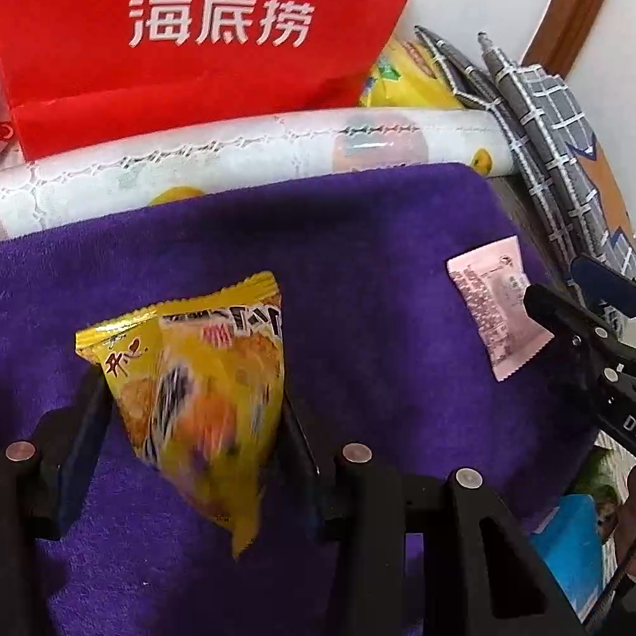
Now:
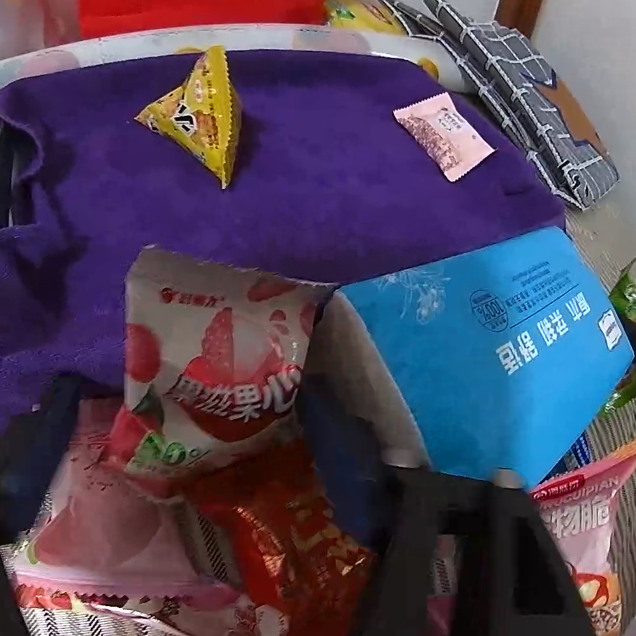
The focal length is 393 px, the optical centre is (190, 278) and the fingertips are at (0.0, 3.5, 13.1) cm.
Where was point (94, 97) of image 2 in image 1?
[33, 290]
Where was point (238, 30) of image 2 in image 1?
[254, 141]
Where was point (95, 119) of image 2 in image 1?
[39, 330]
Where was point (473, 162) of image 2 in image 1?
[528, 353]
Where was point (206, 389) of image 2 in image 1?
out of view
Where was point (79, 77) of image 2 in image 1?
[8, 258]
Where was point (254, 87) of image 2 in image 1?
[272, 241]
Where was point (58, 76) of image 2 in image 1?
out of view
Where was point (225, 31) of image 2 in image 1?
[234, 146]
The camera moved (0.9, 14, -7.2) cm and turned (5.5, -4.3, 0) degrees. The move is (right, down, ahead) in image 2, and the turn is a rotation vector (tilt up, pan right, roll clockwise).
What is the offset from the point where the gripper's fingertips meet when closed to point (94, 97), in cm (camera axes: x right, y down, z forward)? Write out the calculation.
In image 1: (33, 290)
Lens distortion: too large to triangulate
Depth by eye ~ 23.5 cm
Right of the camera ~ -6.4 cm
Down from the camera ~ -12.0 cm
From the fingertips = (right, down, depth) - fingertips = (-6.4, -12.0, 23.5) - (0.0, 3.5, 13.1) = (-6.4, -15.5, 10.4) cm
Between the fingers? no
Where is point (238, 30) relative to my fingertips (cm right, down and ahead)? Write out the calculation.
In image 1: (254, 141)
Lens distortion: too large to triangulate
Depth by eye ~ 25.3 cm
Right of the camera ~ 3.6 cm
Down from the camera ~ -18.8 cm
From the fingertips = (right, down, depth) - fingertips = (3.6, -18.8, 25.3) - (0.0, 3.5, 13.1) = (3.6, -22.3, 12.2) cm
Between the fingers? no
